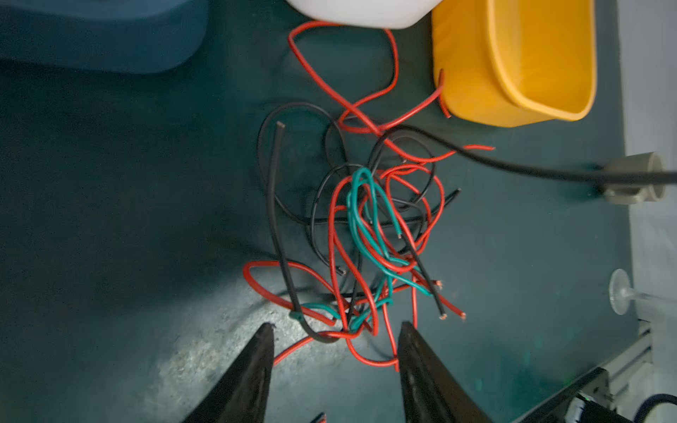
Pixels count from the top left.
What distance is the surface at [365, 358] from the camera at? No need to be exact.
around 0.19 meters
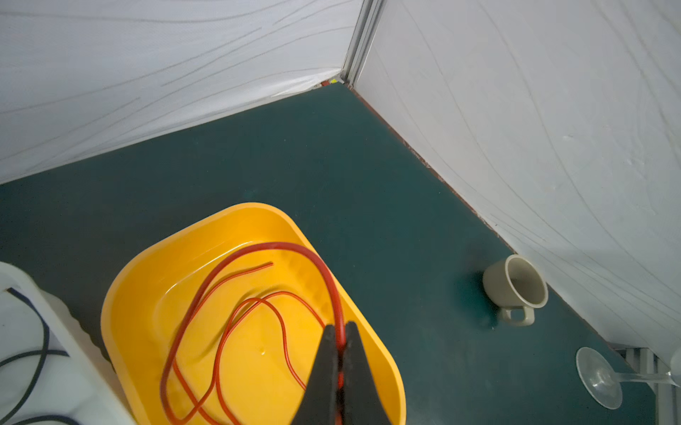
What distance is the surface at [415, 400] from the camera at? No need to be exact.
around 0.26 meters
